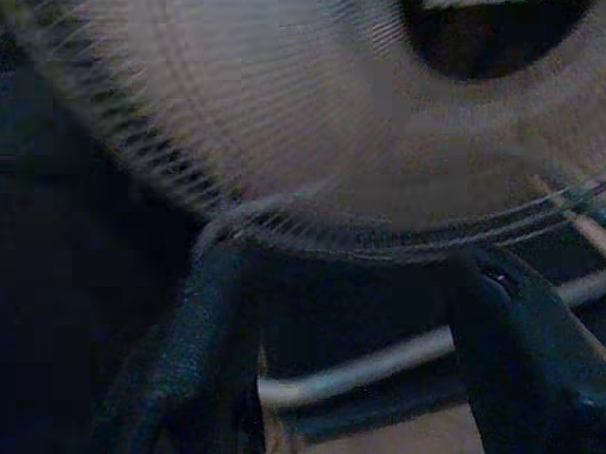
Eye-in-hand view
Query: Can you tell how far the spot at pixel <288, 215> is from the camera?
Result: 13.4 in
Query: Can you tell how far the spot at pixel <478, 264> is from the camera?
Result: 3.3 in
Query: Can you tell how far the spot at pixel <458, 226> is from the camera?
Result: 14.7 in
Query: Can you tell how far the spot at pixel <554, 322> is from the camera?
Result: 2.7 in
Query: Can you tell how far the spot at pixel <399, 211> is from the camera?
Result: 13.9 in
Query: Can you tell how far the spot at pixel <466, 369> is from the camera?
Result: 3.4 in
